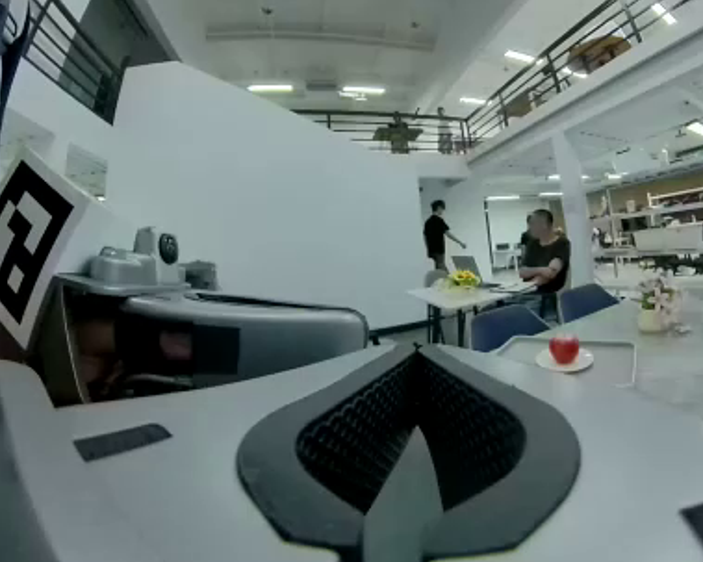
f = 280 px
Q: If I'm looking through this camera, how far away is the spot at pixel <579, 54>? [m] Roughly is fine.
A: 2.0 m
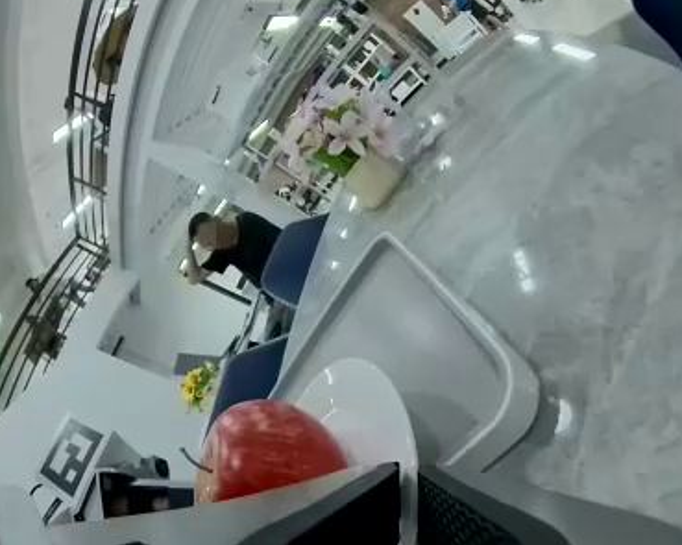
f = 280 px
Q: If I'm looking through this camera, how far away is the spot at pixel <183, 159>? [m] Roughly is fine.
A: 2.9 m
